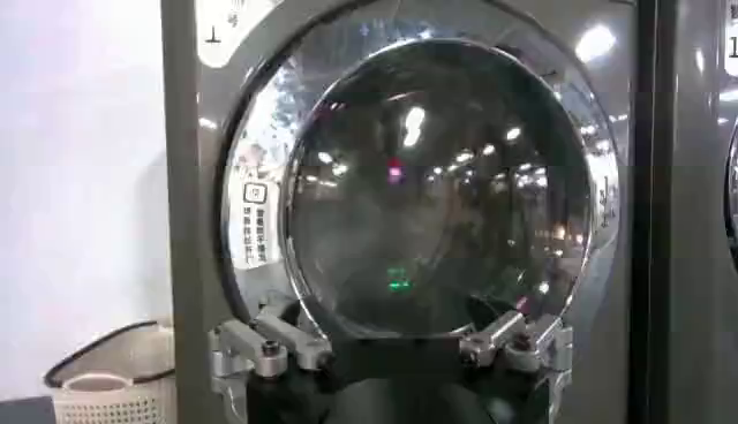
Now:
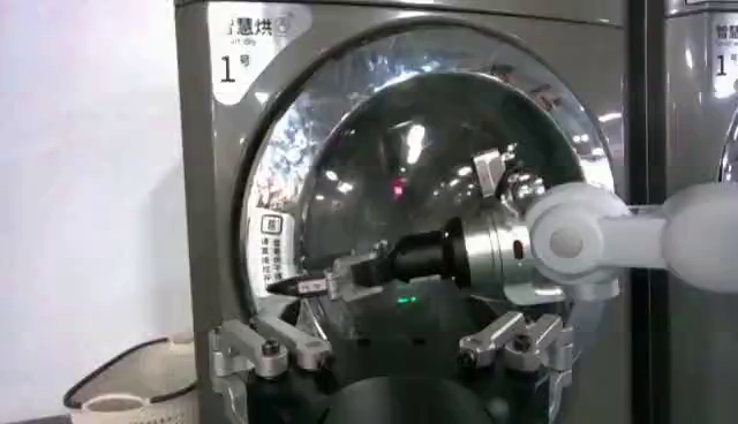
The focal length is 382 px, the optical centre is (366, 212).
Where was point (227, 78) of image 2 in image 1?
[213, 39]
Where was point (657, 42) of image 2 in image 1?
[668, 21]
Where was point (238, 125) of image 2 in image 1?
[222, 89]
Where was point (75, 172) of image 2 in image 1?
[63, 149]
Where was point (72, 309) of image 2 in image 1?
[56, 289]
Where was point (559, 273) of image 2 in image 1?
moved
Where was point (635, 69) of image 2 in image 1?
[643, 49]
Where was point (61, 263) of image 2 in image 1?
[46, 242]
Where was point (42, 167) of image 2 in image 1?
[27, 143]
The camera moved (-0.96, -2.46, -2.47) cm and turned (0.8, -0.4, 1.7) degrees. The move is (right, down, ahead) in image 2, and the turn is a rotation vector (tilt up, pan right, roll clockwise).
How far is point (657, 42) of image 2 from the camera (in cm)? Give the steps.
Same point in image 1: (668, 21)
Lens distortion: small
Without the rotation = (668, 21) rotated by (-0.8, 0.4, -1.7) degrees = (664, 18)
Shift in y = 18 - 42 = -24 px
Pixels from centre = 18 - 212 = -194 px
Depth = (focal length * move down - pixels from centre * move ahead) / shift = (382 * (-2.46) - (-194) * (-2.47)) / (-24) = (-939.72 - 479.18) / (-24) = -1418.9 / (-24) = 59.1 cm
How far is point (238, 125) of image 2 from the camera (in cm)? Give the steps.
Same point in image 1: (222, 89)
Lens distortion: small
Without the rotation = (222, 89) rotated by (-0.8, 0.4, -1.7) degrees = (222, 99)
Shift in y = 99 - 125 = -26 px
Pixels from centre = 99 - 212 = -113 px
Depth = (focal length * move down - pixels from centre * move ahead) / shift = (382 * (-2.46) - (-113) * (-2.47)) / (-26) = (-939.72 - 279.11) / (-26) = -1218.83 / (-26) = 46.9 cm
